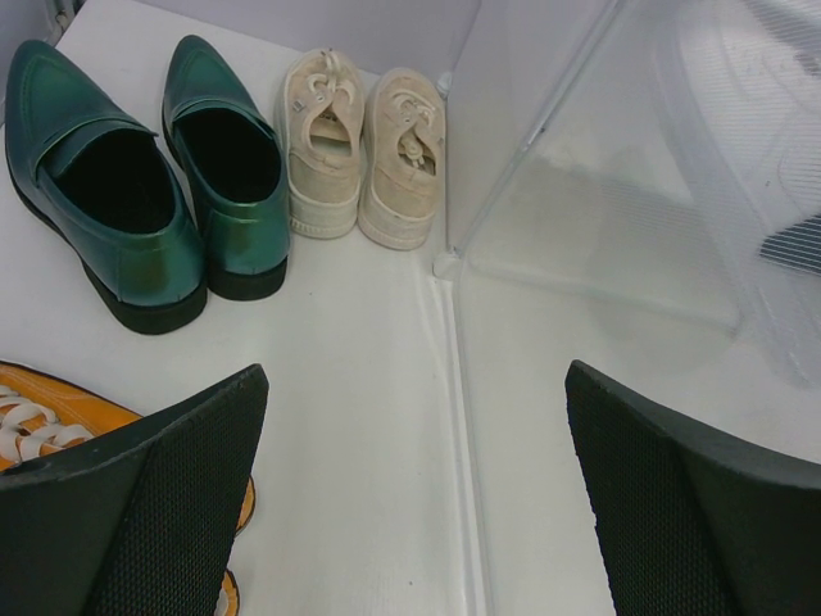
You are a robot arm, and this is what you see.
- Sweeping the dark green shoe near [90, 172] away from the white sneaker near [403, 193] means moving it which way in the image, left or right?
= left
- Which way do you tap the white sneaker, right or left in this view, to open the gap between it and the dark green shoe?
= right
